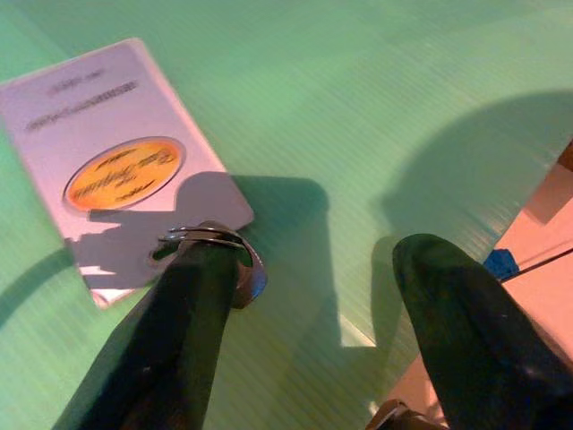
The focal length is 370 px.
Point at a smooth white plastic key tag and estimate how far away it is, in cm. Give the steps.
Location: (106, 134)
Opposite edges: (43, 201), (194, 122)
Span in the image = sqrt((194 - 43)^2 + (201 - 122)^2) = 170 px
True span: about 5.5 cm
Depth = focal length * true span / span in the image = 370 * 5.5 / 170 = 12.0 cm
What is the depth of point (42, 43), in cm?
14.6
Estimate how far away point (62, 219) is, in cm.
11.2
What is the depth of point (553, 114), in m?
0.155
